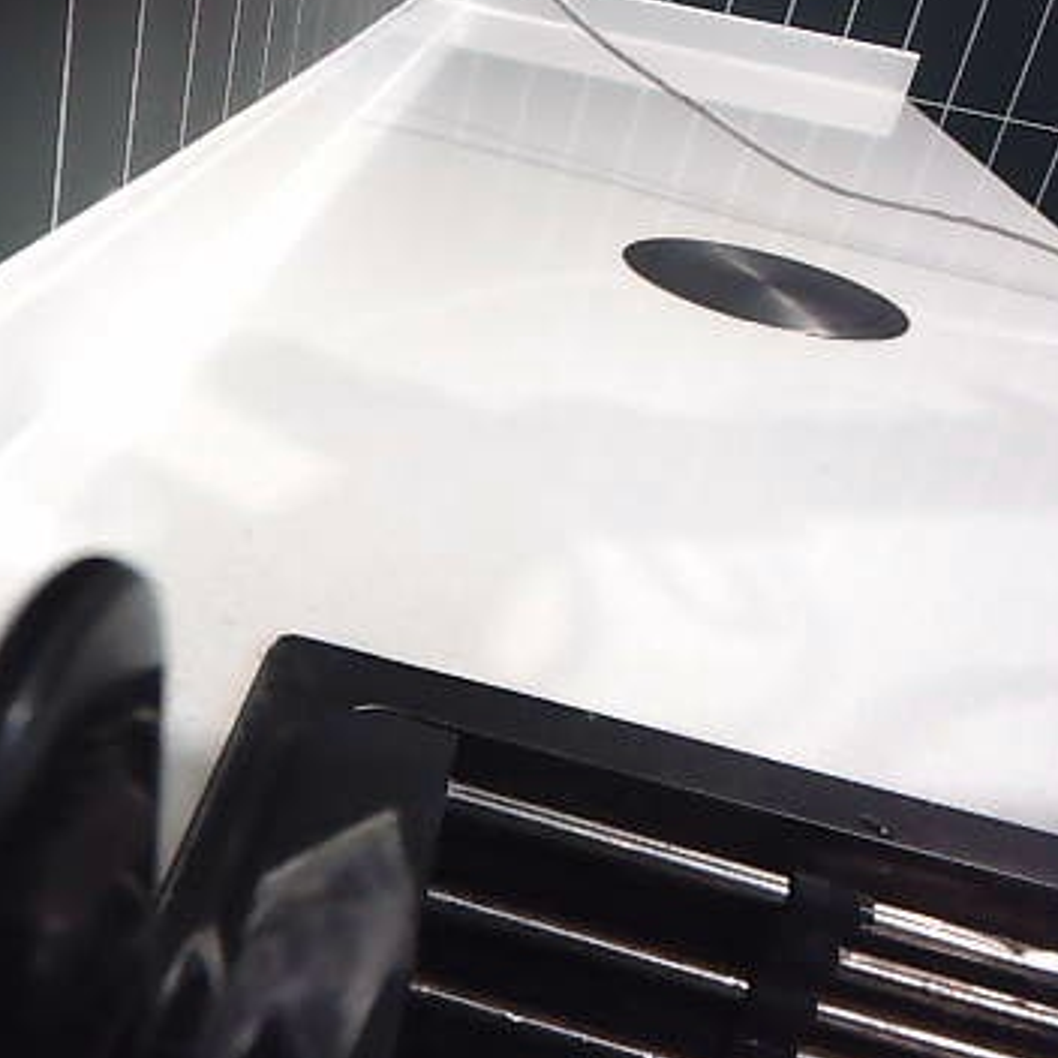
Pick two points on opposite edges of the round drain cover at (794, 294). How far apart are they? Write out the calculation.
Physical size: about 16.5 cm
Edges: (625, 253), (908, 323)
Size in the image = sqrt((908 - 625)^2 + (323 - 253)^2) = 292 px
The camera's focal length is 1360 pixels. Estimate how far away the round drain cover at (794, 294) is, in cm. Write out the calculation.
Depth = focal length * physical size / size in the image = 1360 * 16.5 / 292 = 76.8 cm
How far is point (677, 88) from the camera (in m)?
1.38
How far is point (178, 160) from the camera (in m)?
0.54
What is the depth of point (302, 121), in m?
0.77
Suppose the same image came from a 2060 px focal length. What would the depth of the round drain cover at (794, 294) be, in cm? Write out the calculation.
Depth = focal length * physical size / size in the image = 2060 * 16.5 / 292 = 116.4 cm
